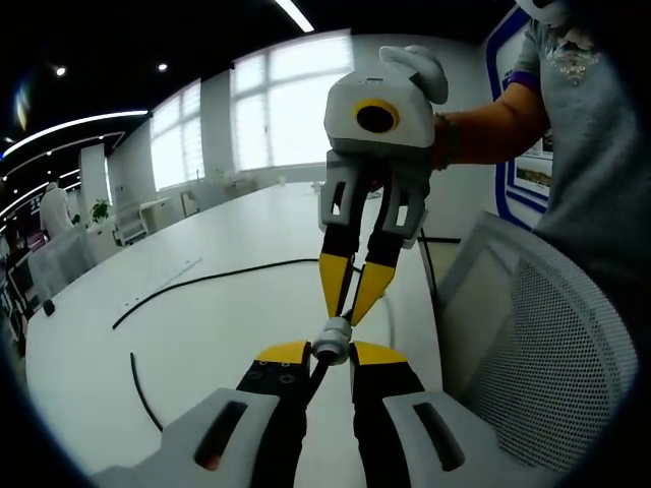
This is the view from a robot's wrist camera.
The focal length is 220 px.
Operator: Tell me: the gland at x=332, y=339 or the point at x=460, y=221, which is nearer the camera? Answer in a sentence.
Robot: That's the gland at x=332, y=339.
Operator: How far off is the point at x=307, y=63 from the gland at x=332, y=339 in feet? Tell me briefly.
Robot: About 10.0 ft, straight-line.
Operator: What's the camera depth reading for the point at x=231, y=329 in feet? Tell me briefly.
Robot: Roughly 1.0 ft from the viewpoint.
